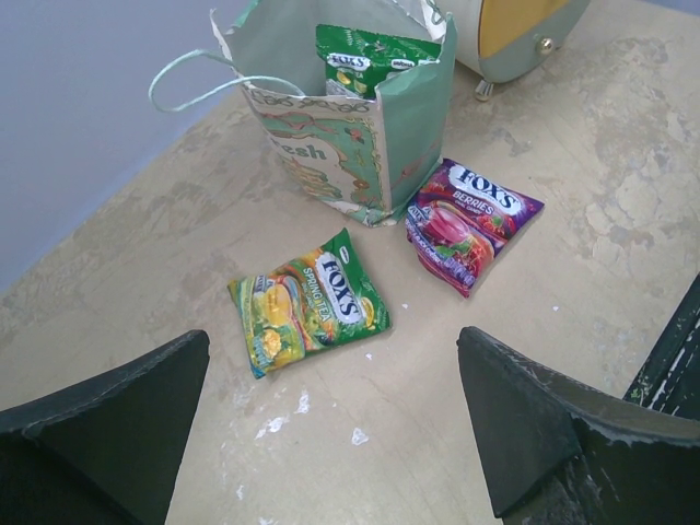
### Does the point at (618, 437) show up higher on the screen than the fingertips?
No

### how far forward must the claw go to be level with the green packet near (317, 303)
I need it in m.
Approximately 0.212m

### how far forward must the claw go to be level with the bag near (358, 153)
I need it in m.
Approximately 0.286m

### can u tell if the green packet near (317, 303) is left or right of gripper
Left

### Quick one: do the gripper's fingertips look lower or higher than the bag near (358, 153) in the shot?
Lower

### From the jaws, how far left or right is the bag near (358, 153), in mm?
13mm right

